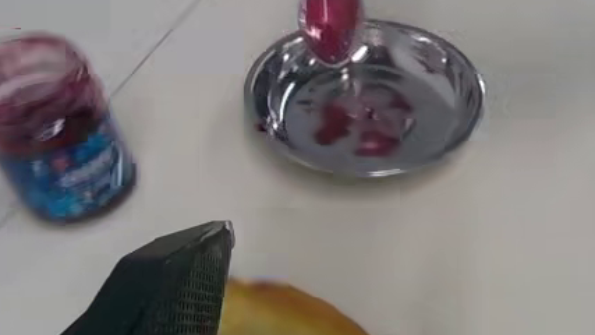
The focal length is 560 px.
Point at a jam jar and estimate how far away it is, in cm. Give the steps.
Pixel: (43, 126)
Opposite edges: (1, 41), (89, 217)
Span in the image = sqrt((89 - 1)**2 + (217 - 41)**2) = 197 px
Actual span ~ 8.8 cm
Distance = focal length * actual span / span in the image = 560 * 8.8 / 197 = 25.0 cm
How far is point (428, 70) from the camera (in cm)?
34.5
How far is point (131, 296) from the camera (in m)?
0.069
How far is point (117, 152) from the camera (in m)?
0.271
